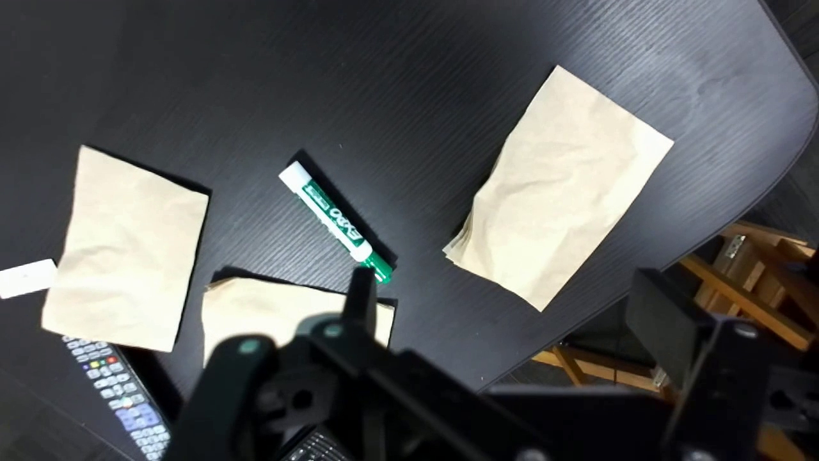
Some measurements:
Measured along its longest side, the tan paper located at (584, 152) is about 16.1 cm.
